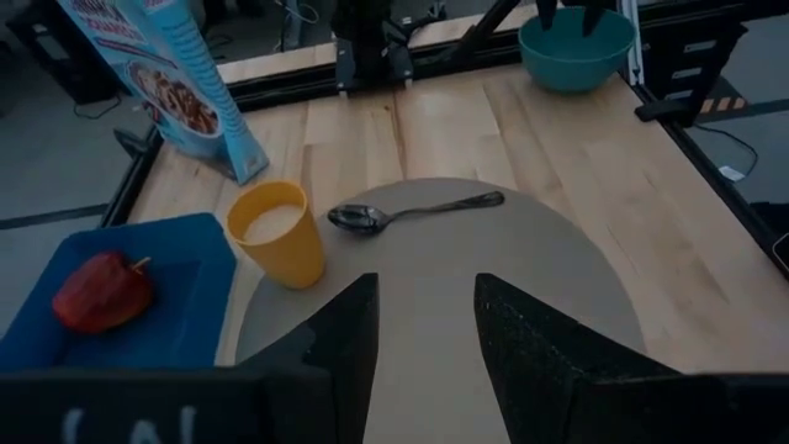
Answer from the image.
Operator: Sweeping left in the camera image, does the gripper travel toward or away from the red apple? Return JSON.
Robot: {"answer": "toward"}
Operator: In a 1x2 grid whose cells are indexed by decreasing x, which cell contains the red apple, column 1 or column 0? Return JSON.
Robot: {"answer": "column 1"}
